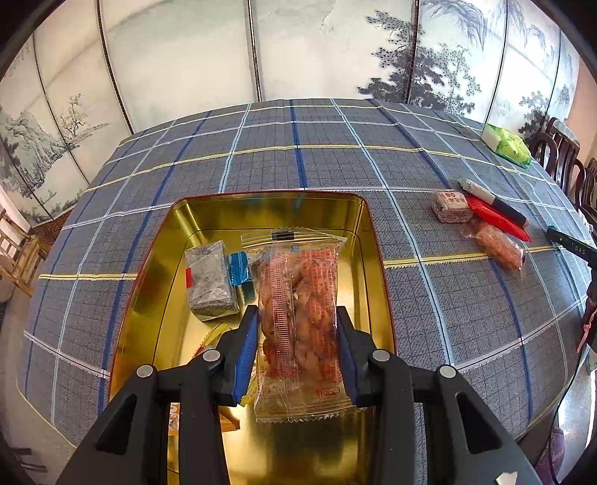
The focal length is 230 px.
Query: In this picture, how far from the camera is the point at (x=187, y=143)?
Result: 37.4 cm
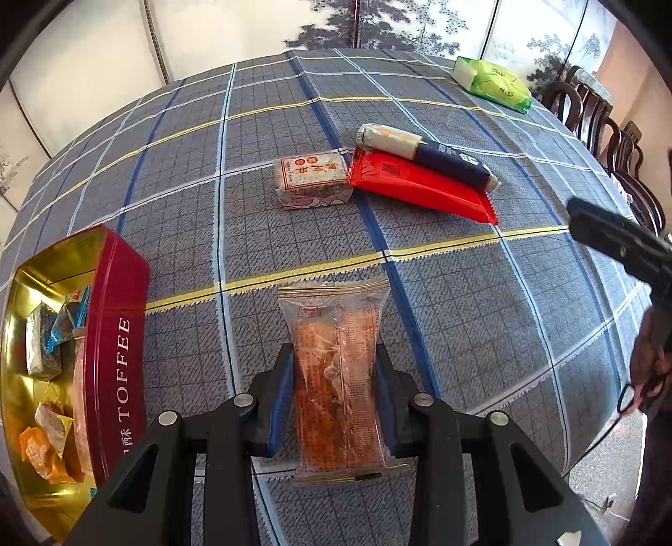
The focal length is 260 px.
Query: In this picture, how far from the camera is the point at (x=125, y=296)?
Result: 12.0 cm
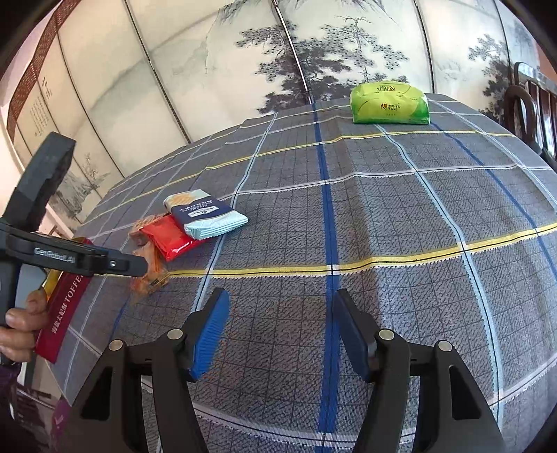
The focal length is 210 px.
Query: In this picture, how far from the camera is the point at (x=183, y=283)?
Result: 17.9 cm
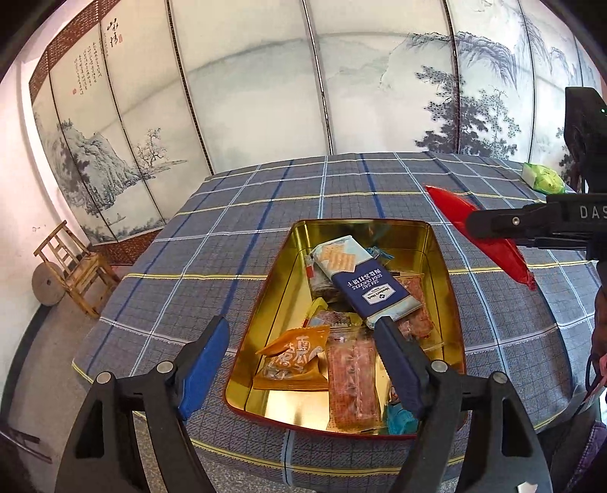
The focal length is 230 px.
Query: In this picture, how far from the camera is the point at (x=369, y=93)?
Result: 62.1 cm
